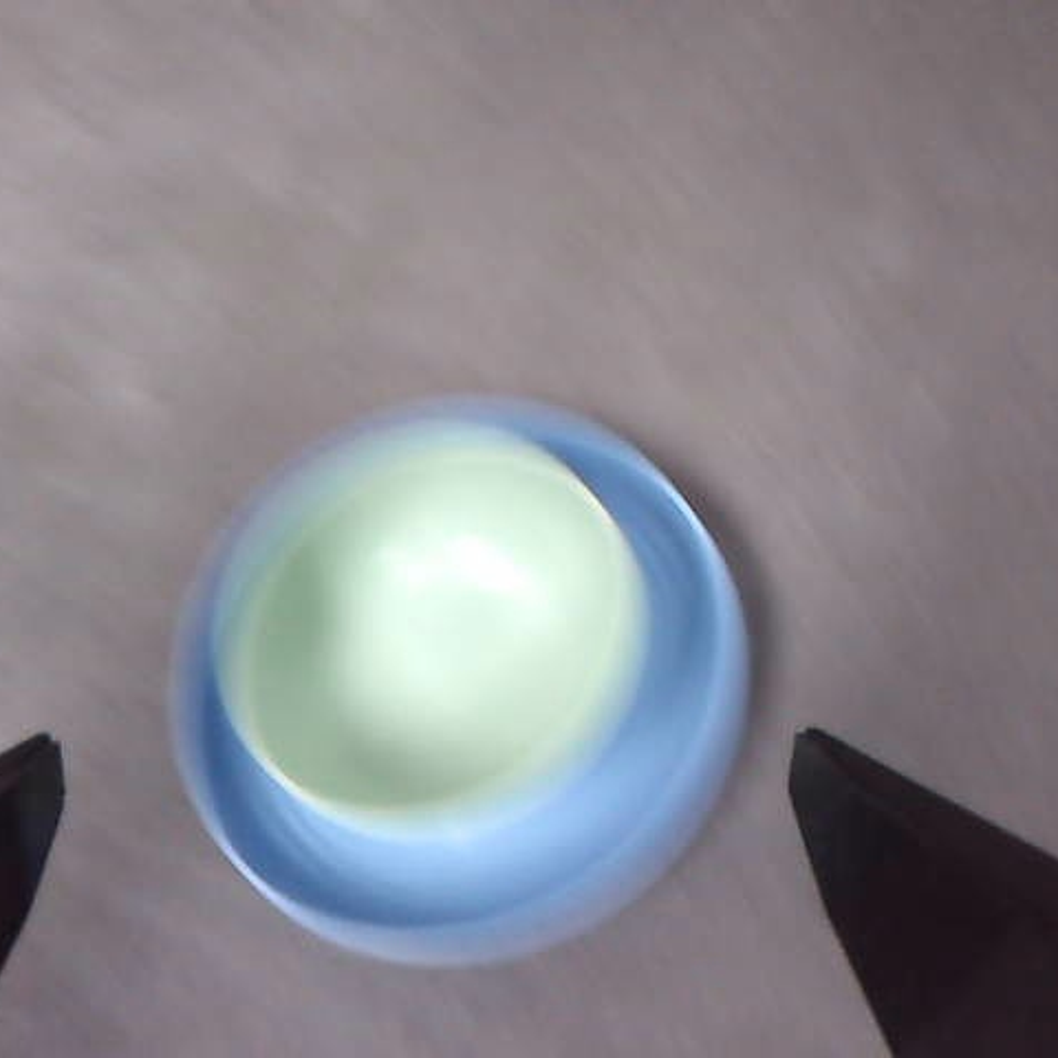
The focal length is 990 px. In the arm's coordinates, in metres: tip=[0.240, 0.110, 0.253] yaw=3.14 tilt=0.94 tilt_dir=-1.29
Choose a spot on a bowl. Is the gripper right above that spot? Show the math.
Bowl: at (439, 622)
Spot straight below the gripper: (681, 966)
Error right in the image ≈ -0.074 m
Error up in the image ≈ 0.121 m
Image right, in the arm's axes = (cos(yaw), sin(yaw)) = (cos(3.14), sin(3.14)) = (-1.000, 0.002)
Image up, in the arm's axes = (-sin(yaw), cos(yaw)) = (-0.002, -1.000)
Move = error right × image right + error up × image up = -0.074 × (-1.000, 0.002) + 0.121 × (-0.002, -1.000) = (0.074, -0.121) m
Goal = tip + move = (0.240, 0.110) + (0.074, -0.121) = (0.314, -0.011) m
Distance to move = √(0.074² + (-0.121)²) = 0.142 m
Lined up (within 0.02 m)? 0.142 ≥ 0.02, so no
